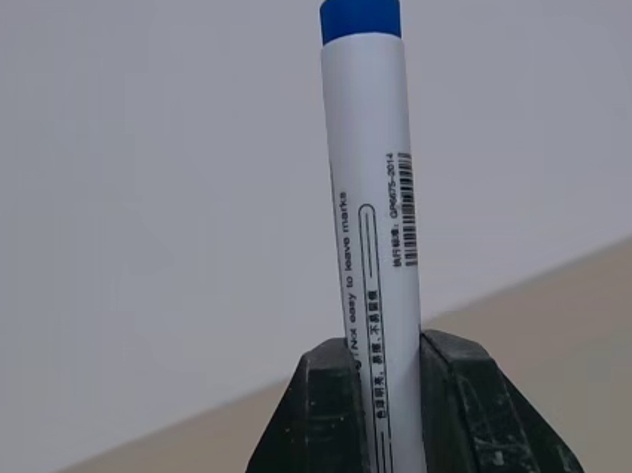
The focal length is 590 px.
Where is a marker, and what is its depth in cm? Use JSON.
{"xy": [363, 49], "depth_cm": 8.5}
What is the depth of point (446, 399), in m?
0.07
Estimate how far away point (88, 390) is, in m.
0.60
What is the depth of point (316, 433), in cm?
6.8
